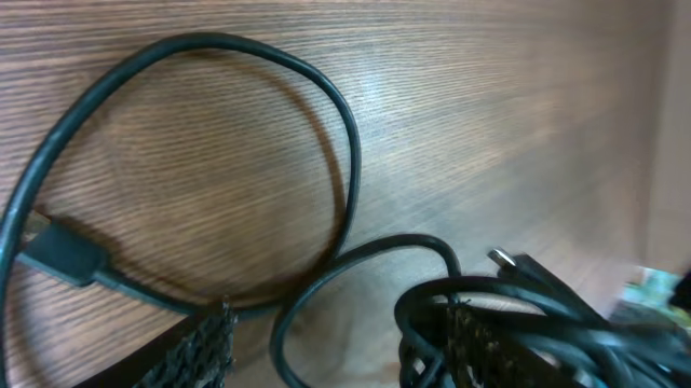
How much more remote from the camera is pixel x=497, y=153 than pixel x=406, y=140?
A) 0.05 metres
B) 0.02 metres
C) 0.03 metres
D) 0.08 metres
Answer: D
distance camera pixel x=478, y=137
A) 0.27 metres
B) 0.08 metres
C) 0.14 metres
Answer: A
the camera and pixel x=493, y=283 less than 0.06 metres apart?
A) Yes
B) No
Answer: B
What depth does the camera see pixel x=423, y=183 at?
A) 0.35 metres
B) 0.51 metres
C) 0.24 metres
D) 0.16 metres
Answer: C
